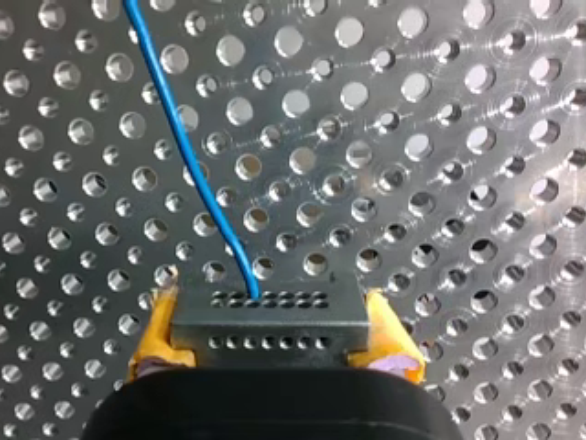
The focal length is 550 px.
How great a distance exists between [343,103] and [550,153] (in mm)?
71

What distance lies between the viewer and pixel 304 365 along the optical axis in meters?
0.114

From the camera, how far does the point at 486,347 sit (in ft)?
0.719

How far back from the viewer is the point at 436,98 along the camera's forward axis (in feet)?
0.621

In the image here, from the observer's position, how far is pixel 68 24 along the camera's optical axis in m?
0.190

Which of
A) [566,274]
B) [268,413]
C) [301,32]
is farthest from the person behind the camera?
[566,274]

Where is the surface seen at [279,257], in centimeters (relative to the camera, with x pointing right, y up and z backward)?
(-0.5, -1.4, -21.1)

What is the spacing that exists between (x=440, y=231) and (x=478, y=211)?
15 millimetres

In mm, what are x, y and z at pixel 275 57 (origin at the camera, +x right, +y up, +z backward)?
(-6, 55, -189)

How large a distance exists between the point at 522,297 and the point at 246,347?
135 millimetres

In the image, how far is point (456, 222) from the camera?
0.670 ft

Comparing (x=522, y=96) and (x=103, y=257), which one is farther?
(x=103, y=257)

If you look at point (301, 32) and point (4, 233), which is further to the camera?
point (4, 233)

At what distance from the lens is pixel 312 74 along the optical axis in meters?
0.189

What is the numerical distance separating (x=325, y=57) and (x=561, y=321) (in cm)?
13.1

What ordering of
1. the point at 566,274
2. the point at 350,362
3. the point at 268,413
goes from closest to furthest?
1. the point at 268,413
2. the point at 350,362
3. the point at 566,274

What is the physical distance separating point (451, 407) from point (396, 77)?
5.24 inches

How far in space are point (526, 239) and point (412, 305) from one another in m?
0.047

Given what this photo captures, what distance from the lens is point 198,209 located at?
0.208m

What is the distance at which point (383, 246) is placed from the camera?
0.207 metres

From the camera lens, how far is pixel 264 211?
206 mm

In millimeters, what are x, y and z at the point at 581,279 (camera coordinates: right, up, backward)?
(104, -22, -206)

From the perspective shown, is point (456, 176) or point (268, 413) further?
point (456, 176)
